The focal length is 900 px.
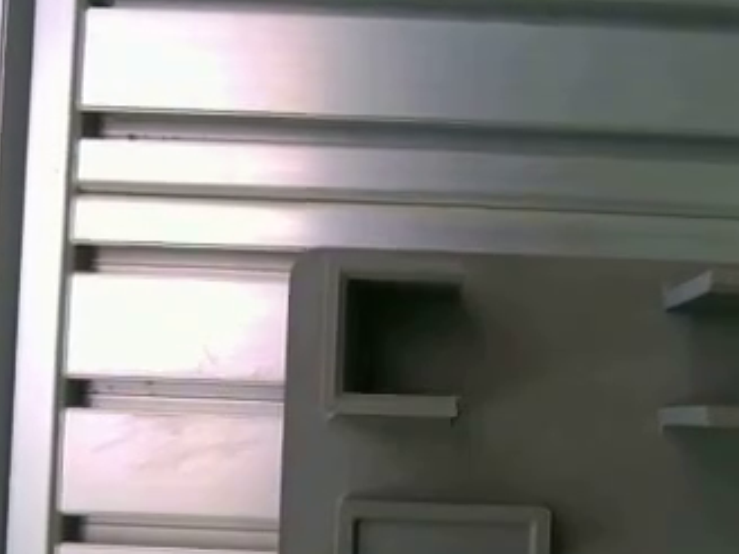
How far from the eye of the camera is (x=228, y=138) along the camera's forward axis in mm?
275

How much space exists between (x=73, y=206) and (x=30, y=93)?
3.6 centimetres

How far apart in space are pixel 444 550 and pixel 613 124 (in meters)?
0.134

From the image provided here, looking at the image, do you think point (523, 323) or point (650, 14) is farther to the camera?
point (650, 14)

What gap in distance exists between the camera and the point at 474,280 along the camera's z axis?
0.258 metres

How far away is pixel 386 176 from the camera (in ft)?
0.888

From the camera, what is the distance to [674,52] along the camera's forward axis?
272mm

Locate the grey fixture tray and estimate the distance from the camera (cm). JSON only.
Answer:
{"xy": [686, 548], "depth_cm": 24.4}

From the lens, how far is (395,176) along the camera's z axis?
0.271m

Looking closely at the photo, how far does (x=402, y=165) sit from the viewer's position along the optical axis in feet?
0.889

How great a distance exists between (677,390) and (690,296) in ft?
0.111

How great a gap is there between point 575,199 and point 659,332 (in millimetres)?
47

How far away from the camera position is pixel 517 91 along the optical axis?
27.2 centimetres

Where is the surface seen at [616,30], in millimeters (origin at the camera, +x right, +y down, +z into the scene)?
(74, -73, 273)

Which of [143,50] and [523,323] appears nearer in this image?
[523,323]

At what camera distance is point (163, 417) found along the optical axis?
0.264 meters

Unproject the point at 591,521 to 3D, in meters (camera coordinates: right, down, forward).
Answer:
(0.063, 0.069, 0.246)
